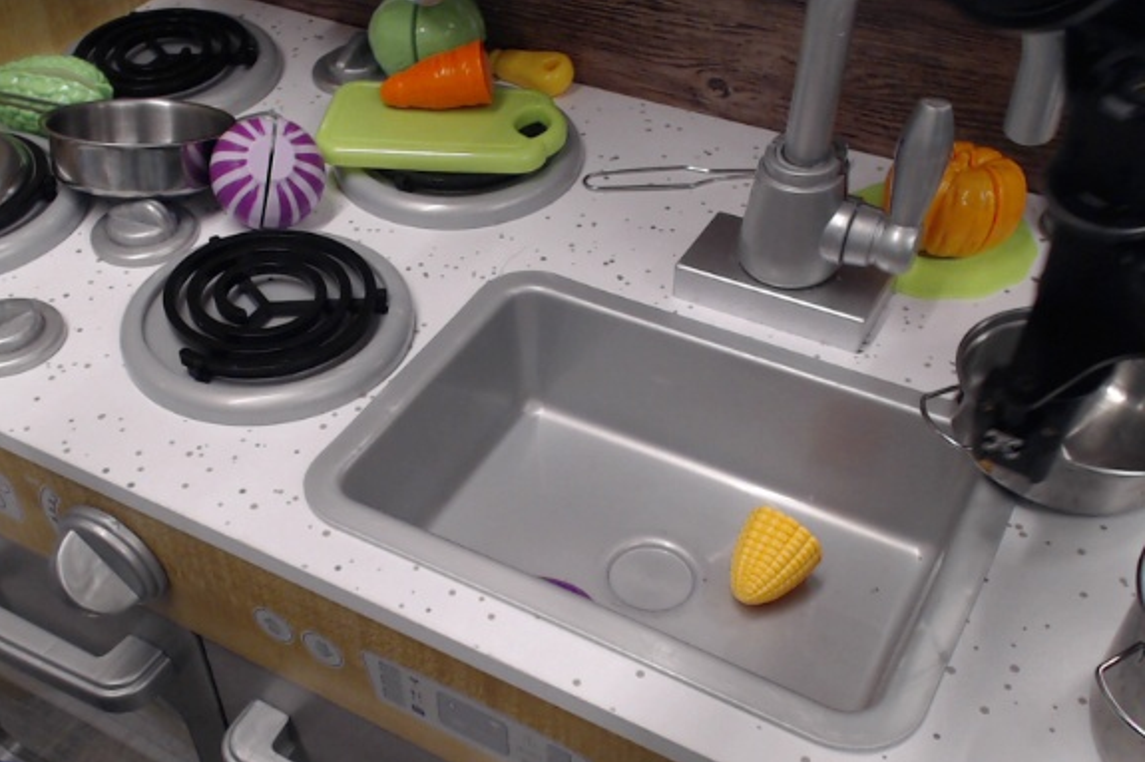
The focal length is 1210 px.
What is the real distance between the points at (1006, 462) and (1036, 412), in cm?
4.5
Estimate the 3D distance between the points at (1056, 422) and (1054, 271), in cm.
4.8
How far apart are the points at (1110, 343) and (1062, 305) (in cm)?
1.9
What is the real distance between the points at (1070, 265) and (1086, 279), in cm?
0.6
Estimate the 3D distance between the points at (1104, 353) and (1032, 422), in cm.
3.0
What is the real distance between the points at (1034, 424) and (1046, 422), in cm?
0.5
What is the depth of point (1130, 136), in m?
0.326
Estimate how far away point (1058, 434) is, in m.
0.390
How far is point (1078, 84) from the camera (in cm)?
33.6
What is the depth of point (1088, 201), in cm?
35.2
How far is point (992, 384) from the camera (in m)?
0.396
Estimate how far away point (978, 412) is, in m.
0.404
